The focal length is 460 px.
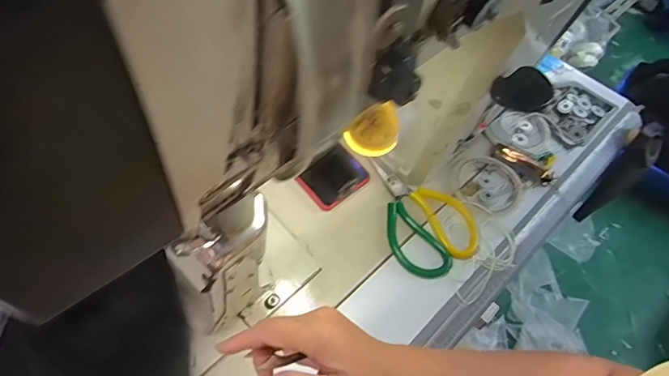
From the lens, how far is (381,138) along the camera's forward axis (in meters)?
0.276

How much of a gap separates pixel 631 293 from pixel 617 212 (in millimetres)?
274

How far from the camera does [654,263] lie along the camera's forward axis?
1.423m

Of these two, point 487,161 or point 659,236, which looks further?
point 659,236

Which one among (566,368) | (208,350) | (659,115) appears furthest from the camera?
(659,115)

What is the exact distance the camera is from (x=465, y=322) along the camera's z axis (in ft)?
1.693

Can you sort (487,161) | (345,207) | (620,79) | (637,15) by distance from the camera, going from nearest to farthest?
(345,207) < (487,161) < (620,79) < (637,15)

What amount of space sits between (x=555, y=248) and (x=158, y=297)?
1.309 meters

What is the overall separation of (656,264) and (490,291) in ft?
3.963

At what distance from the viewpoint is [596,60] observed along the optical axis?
6.153 feet

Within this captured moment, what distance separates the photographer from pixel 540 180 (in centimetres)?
60.6

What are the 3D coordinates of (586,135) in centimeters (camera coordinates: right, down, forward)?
(36.5, -7.6, 66.1)

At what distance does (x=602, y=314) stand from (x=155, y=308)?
133.4 centimetres

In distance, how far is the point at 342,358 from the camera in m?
0.319

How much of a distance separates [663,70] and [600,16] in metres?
0.438

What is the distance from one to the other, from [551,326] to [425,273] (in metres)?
0.947

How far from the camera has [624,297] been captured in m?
1.368

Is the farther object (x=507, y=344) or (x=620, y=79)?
(x=620, y=79)

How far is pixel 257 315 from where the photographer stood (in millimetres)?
469

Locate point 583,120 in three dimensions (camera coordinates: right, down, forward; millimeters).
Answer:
(368, -100, 675)

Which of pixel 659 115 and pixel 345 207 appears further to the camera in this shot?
pixel 659 115

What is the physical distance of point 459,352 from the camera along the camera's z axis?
377 millimetres

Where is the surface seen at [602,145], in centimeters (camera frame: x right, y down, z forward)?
(38.8, -6.2, 66.1)
